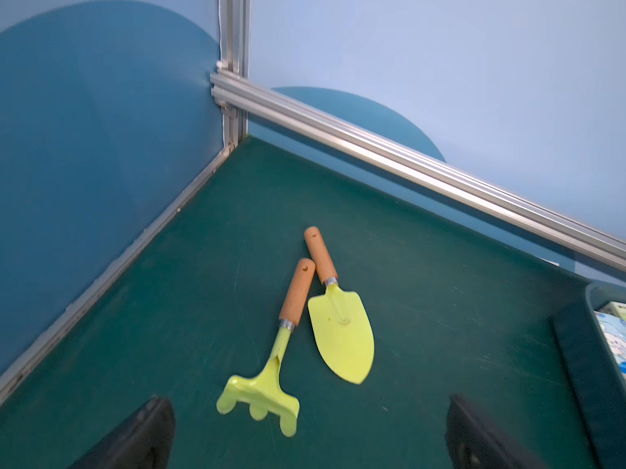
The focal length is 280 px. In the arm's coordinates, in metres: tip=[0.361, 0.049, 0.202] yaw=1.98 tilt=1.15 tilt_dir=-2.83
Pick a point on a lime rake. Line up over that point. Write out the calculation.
Lime rake: at (261, 397)
Where the gripper would land: (264, 445)
Offset right in the image ≈ -0.006 m
Offset up in the image ≈ 0.034 m
Image right, in the arm's axes = (cos(yaw), sin(yaw)) = (cos(1.98), sin(1.98)) = (-0.398, 0.917)
Image up, in the arm's axes = (-sin(yaw), cos(yaw)) = (-0.917, -0.398)
Move = offset right × image right + offset up × image up = -0.006 × (-0.398, 0.917) + 0.034 × (-0.917, -0.398) = (-0.029, -0.019) m
Target = tip + move = (0.361, 0.049) + (-0.029, -0.019) = (0.332, 0.030) m
Length of the move = √((-0.029)² + (-0.019)²) = 0.035 m
Lined up already (within 0.02 m)? 0.035 ≥ 0.02, so no
